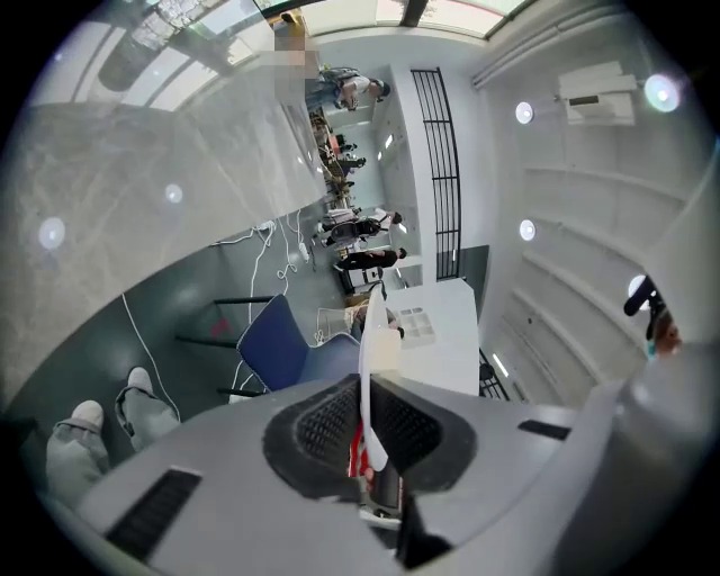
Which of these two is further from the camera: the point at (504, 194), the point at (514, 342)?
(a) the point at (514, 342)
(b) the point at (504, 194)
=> a
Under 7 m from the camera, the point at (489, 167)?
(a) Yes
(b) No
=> a
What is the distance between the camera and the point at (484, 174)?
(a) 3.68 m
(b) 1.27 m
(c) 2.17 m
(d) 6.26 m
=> a
